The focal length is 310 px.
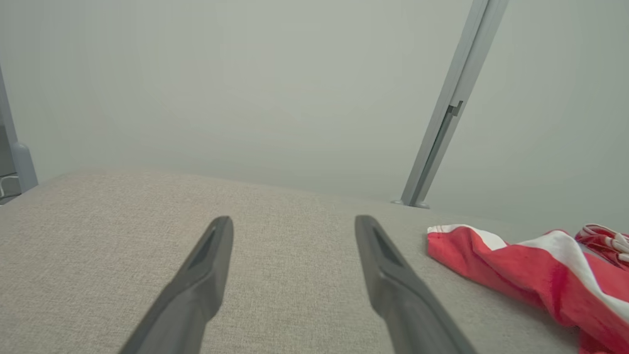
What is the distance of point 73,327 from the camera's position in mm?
207

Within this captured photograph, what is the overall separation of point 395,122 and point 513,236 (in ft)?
1.171

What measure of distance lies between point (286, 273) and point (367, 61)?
52.3cm

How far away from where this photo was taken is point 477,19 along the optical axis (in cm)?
64.4

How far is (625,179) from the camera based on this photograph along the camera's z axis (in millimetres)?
811

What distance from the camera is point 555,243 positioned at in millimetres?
293

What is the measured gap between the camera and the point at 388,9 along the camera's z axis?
62.8cm

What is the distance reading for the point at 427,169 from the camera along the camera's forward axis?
31.33 inches

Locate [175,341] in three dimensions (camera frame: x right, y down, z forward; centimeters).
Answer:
(-2.9, 3.4, 6.2)

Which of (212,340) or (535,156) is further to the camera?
(535,156)

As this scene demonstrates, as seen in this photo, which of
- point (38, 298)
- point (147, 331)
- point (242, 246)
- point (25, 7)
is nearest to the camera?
point (147, 331)

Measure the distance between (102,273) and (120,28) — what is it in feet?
1.893

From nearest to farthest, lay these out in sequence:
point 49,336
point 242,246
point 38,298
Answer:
point 49,336, point 38,298, point 242,246

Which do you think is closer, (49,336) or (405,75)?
(49,336)

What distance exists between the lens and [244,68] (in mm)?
667

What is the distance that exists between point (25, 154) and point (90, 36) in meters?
0.362

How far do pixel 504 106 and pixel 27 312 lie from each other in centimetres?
86.8

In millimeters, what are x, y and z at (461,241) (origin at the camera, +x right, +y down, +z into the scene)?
(158, 70, 342)

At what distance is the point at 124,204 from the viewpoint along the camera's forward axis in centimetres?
35.8

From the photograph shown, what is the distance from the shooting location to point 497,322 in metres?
0.284

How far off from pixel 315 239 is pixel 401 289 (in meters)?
0.280

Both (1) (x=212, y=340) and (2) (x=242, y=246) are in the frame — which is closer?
(1) (x=212, y=340)

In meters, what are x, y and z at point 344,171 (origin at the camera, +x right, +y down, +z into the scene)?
(0.072, -0.011, 0.781)
